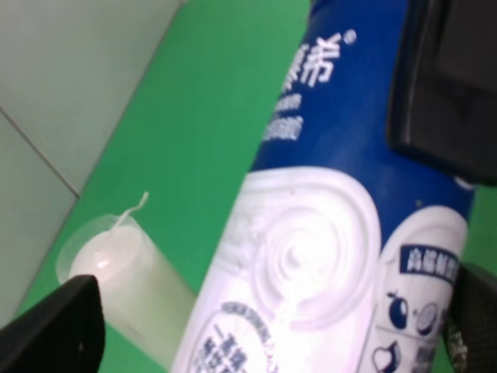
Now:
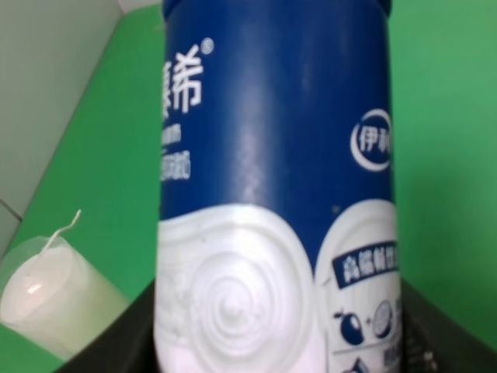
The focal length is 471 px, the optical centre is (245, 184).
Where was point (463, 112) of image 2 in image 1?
out of view
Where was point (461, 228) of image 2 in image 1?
out of view
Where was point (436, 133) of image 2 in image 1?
out of view
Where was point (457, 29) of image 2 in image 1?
out of view
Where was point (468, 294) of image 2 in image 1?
out of view
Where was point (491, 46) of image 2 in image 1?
out of view
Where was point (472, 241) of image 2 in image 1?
out of view
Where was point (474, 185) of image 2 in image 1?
out of view
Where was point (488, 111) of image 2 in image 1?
out of view
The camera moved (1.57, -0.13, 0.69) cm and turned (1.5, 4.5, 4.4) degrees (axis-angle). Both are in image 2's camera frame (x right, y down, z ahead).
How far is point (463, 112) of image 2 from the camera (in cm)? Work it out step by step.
Same point in image 1: out of view, so can't triangulate
Estimated depth ~ 30.2 cm
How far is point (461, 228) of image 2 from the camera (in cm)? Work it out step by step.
Same point in image 1: out of view, so can't triangulate
Estimated depth ~ 26.2 cm
